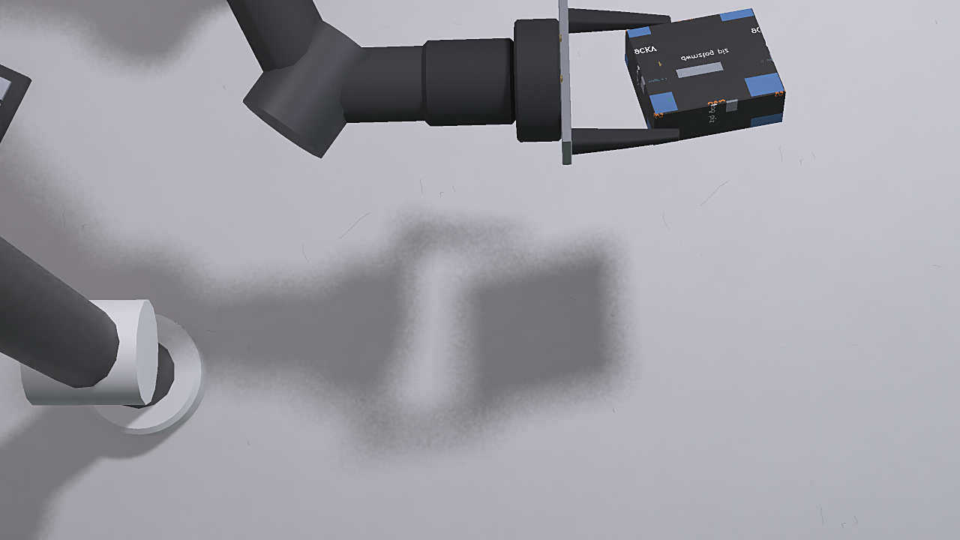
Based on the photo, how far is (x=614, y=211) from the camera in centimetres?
140.1

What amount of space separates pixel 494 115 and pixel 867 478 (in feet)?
1.471

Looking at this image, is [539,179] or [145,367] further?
[539,179]

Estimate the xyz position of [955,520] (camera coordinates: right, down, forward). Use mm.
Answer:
(355, 187, 1360)

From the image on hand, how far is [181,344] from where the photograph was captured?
53.57 inches

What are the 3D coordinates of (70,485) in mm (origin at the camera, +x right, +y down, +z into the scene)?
(-311, 164, 1383)

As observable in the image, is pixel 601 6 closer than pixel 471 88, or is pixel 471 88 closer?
pixel 471 88

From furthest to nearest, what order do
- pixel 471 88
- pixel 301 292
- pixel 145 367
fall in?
pixel 301 292, pixel 145 367, pixel 471 88

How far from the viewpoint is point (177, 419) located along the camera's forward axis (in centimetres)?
135.6

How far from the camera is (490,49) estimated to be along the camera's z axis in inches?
44.14

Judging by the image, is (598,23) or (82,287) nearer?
(598,23)

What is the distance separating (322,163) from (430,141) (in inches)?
3.37

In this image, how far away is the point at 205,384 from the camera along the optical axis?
1.383 metres

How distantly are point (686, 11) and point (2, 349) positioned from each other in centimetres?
64.0

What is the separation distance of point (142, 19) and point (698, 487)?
56.6 cm

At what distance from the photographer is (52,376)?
3.719 ft

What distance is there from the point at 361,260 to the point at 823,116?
374 millimetres

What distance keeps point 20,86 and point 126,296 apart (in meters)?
0.184

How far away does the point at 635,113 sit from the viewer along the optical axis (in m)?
1.412

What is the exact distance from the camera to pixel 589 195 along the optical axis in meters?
1.404

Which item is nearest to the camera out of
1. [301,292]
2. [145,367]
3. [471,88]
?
[471,88]

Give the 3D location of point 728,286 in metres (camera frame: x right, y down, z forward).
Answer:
(0.190, 0.012, 1.390)

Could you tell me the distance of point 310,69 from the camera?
3.664ft
